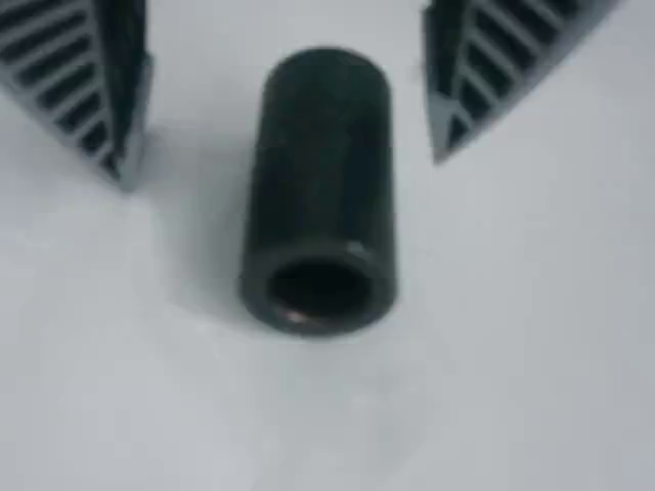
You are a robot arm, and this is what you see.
> Estimate depth: pixel [45, 465].
19.1 cm
> Say the depth of pixel [15, 230].
18.5 cm
> So how far away from us is pixel [96, 422] in this picture?
19.3 cm
> Give the 3D distance separating pixel [230, 377] and pixel [27, 475].
9.1 cm
> Could you estimate how far pixel [230, 377] is from the camera?
19.7 cm
> Say the depth of pixel [27, 475].
19.0 cm
> If I'm looking through this camera, how far away is pixel [33, 267]?
18.7 cm
> For this image, determine the depth of pixel [52, 276].
18.8 cm
